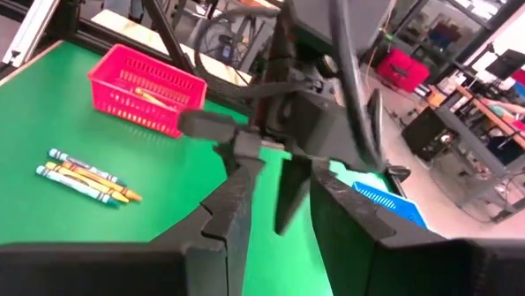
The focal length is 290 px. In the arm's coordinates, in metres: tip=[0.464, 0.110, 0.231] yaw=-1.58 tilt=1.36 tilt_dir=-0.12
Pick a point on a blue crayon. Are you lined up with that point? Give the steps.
Blue crayon: pixel (56, 154)
Where the gripper would land if it went straight down: below the image
Gap right in the image ≈ -0.161 m
Gap up in the image ≈ 0.172 m
Image right, in the arm's axes = (cos(yaw), sin(yaw)) = (cos(-1.58), sin(-1.58)) = (-0.009, -1.000)
Image up, in the arm's axes = (-sin(yaw), cos(yaw)) = (1.000, -0.009)
Move = gap right * image right + gap up * image up = -0.161 * (-0.009, -1.000) + 0.172 * (1.000, -0.009) = (0.173, 0.159) m
Goal = tip + move = (0.464, 0.110) + (0.173, 0.159) = (0.637, 0.269) m
Length of the move = sqrt(0.173^2 + 0.159^2) = 0.235 m
Lined up (within 0.02 m)? 0.235 >= 0.02, so no
